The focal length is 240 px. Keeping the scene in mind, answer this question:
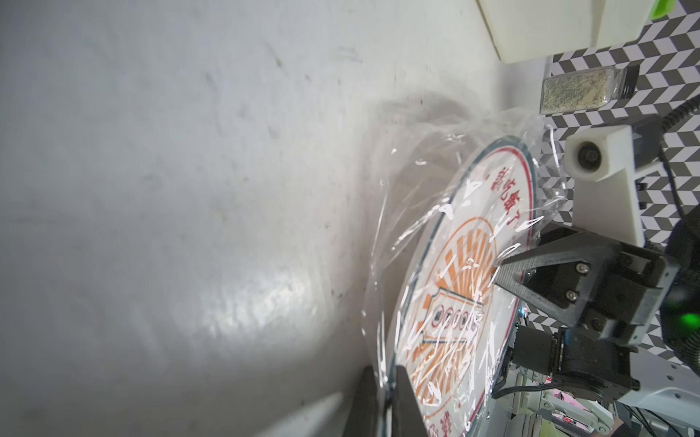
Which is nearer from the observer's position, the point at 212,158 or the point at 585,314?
the point at 212,158

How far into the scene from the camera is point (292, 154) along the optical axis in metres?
0.057

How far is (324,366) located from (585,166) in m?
0.219

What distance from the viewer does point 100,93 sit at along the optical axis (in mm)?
34

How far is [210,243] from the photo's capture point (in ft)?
0.154

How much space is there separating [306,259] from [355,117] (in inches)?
1.59

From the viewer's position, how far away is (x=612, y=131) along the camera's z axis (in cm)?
16.2

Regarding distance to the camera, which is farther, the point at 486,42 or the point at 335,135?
the point at 486,42

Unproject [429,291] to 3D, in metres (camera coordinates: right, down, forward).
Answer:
(0.032, 0.028, 0.108)

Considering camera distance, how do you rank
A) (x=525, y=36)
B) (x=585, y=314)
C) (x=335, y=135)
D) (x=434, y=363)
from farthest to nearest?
(x=585, y=314)
(x=525, y=36)
(x=434, y=363)
(x=335, y=135)

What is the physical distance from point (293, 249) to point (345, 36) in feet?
0.178

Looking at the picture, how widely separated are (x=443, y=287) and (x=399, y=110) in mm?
80

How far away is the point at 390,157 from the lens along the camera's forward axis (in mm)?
84

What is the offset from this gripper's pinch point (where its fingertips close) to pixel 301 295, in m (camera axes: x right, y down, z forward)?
(-0.015, -0.032, -0.029)

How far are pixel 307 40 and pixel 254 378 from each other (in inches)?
3.02

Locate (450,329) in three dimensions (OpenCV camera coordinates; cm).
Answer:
(5.2, 5.6, 13.7)

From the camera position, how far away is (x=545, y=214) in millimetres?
194

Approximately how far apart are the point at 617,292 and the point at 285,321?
22.7 cm

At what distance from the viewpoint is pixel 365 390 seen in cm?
7.6

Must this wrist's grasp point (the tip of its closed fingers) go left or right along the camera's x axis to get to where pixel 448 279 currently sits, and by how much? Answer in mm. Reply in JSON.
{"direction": "right", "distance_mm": 46}

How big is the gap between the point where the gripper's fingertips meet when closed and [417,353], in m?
0.030

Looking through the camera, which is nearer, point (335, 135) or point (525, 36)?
point (335, 135)

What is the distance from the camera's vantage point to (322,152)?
63 millimetres

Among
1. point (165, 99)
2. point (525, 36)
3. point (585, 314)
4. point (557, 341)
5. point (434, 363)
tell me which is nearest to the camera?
point (165, 99)

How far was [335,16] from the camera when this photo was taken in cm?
6.2

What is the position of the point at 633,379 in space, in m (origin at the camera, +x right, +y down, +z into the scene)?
(0.323, 0.171, 0.285)

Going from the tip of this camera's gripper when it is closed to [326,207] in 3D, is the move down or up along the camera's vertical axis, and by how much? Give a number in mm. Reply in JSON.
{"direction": "up", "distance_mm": 55}
